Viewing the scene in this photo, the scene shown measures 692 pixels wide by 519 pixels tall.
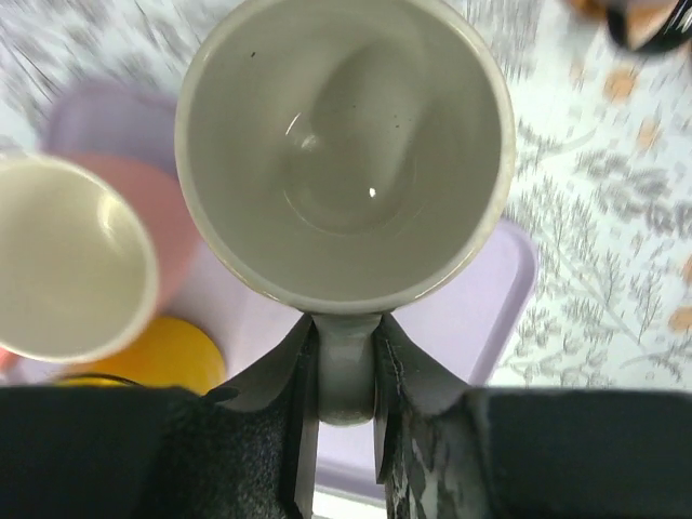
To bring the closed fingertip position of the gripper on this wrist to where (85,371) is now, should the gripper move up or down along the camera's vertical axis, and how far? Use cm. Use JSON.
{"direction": "down", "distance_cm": 3.2}

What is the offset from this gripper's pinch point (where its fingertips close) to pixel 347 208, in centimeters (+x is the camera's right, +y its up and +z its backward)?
(0.0, 3.9, -0.2)

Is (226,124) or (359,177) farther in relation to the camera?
(359,177)

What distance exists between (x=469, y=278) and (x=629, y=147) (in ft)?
0.429

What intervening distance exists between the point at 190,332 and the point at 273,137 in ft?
0.552

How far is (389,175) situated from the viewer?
147mm

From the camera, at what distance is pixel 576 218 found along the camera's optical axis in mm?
277

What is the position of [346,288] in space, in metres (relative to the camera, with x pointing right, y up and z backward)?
(-0.001, -0.006, -0.113)

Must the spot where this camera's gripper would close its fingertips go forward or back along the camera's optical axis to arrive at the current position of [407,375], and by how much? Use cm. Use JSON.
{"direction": "back", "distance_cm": 6.4}

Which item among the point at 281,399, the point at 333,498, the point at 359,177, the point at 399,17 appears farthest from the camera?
the point at 333,498

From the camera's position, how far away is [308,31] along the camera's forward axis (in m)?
0.107

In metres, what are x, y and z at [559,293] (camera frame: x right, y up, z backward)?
(0.144, -0.020, -0.290)

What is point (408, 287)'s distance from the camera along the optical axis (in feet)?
0.348

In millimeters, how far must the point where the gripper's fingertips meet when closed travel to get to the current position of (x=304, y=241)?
32

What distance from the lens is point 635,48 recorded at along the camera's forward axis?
19.2cm

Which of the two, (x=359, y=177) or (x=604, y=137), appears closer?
(x=359, y=177)

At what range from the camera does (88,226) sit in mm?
213

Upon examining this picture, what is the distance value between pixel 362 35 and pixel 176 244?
13.2 cm

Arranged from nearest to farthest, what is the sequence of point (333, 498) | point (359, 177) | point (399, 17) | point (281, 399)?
point (281, 399) < point (399, 17) < point (359, 177) < point (333, 498)

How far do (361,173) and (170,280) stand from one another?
109 millimetres

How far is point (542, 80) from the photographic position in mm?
254

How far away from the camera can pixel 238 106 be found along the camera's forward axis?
4.49 inches

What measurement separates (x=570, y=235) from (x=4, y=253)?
0.311 m

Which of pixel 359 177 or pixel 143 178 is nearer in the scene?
pixel 359 177

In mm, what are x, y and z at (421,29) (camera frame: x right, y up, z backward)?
(17, 56, -100)

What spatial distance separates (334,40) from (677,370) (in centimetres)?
34.7

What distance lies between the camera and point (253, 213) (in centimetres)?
12.2
